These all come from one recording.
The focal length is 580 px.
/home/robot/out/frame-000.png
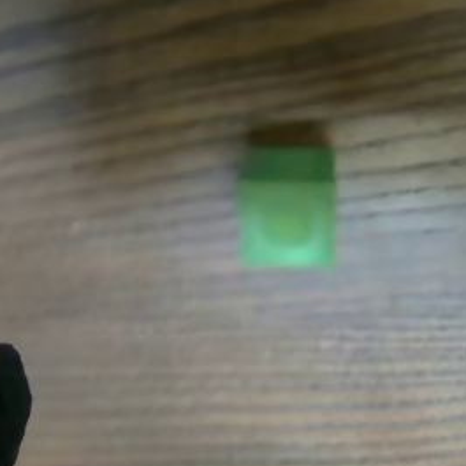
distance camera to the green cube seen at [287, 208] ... 0.151 meters
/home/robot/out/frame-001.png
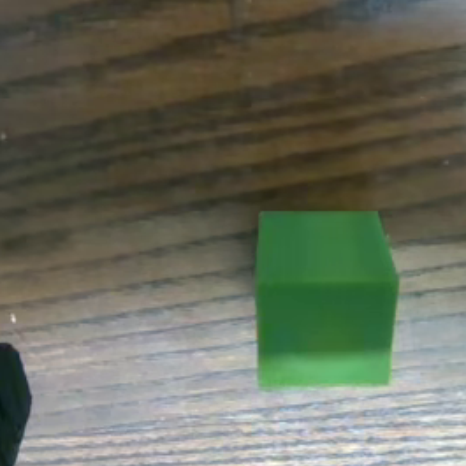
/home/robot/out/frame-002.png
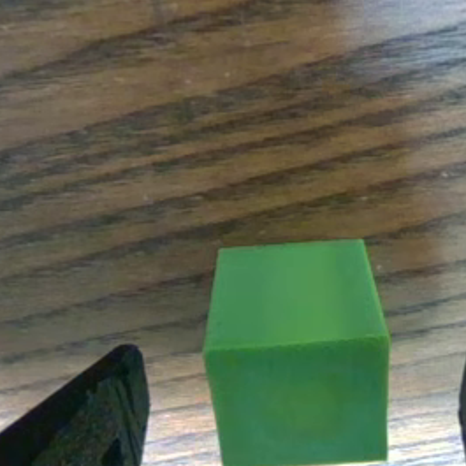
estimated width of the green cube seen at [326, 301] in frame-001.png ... 0.025 meters
